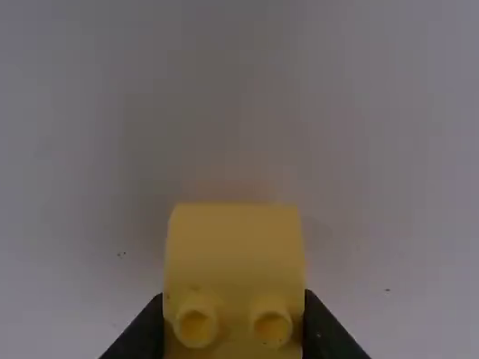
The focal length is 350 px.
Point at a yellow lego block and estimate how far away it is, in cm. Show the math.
Location: (234, 295)
Opposite edges: (164, 300), (304, 300)
Size in the image = 304 - 164 = 140 px
True size ≈ 3.2 cm
Depth = focal length × true size / size in the image = 350 × 3.2 / 140 = 8.0 cm
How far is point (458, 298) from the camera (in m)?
0.13
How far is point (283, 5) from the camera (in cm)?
8.3
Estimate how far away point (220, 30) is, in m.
0.09
